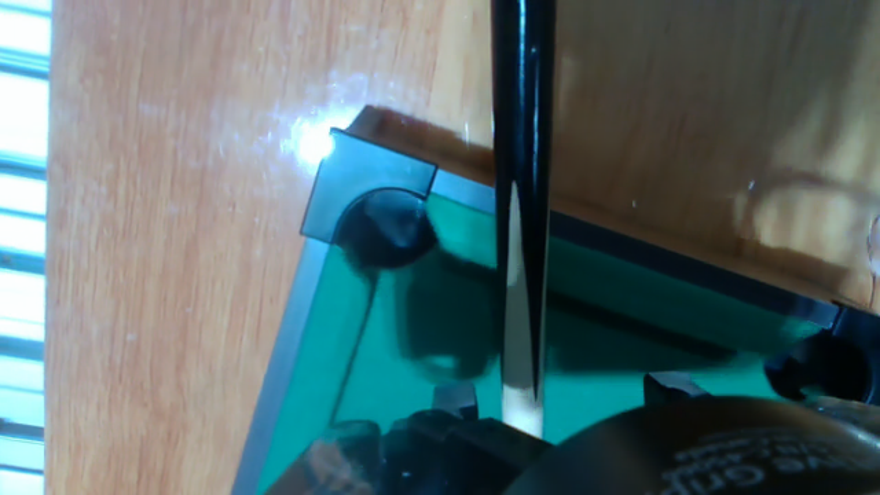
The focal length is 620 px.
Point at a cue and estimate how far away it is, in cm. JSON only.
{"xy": [532, 43], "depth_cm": 18.5}
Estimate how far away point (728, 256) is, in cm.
29.3
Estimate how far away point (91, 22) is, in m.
0.27
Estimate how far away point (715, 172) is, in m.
0.29
